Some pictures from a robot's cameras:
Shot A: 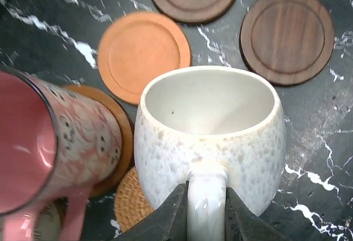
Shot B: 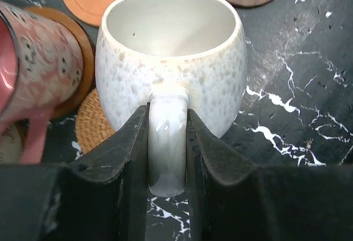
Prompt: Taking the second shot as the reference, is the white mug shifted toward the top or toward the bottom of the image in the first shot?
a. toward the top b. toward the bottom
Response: b

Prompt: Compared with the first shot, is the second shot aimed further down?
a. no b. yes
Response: b

